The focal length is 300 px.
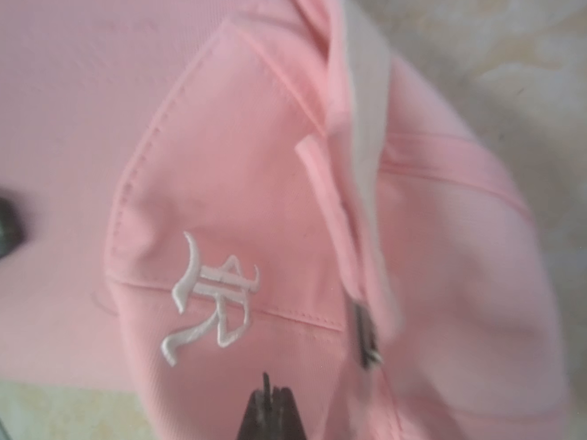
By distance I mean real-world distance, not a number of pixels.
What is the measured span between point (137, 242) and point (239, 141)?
0.154 ft

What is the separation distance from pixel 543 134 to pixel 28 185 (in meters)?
0.178

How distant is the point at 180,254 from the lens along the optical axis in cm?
10.3

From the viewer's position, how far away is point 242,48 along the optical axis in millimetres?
93

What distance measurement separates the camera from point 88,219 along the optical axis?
9.8 centimetres

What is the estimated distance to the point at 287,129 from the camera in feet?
0.337

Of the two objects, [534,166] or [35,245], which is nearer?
[35,245]

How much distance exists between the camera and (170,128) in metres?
0.095

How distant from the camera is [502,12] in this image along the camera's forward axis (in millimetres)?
123

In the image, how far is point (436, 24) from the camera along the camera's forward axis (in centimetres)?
13.2

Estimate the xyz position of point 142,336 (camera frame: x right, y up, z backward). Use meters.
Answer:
(-0.052, -0.038, -0.099)

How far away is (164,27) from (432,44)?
10.8 cm

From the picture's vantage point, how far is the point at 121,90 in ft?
0.301

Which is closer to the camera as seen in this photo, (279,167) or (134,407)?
(279,167)

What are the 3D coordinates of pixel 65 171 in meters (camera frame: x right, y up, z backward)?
(-0.074, 0.015, -0.092)

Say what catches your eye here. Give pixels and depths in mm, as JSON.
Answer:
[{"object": "soft crown", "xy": [243, 172], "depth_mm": 106}]

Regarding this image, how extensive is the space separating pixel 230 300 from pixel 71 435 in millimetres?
238

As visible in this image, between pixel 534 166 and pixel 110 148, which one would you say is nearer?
pixel 110 148
